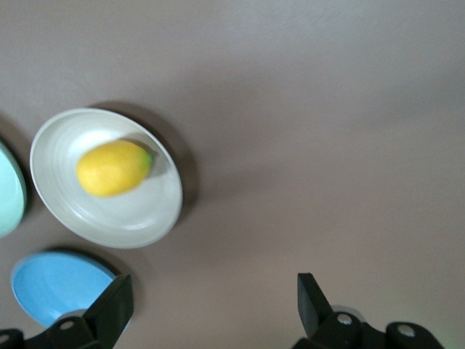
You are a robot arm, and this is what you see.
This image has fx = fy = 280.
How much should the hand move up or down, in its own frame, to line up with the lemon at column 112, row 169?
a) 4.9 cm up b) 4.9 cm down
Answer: a)
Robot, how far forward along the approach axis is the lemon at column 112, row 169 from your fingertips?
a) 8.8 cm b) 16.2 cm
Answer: b)
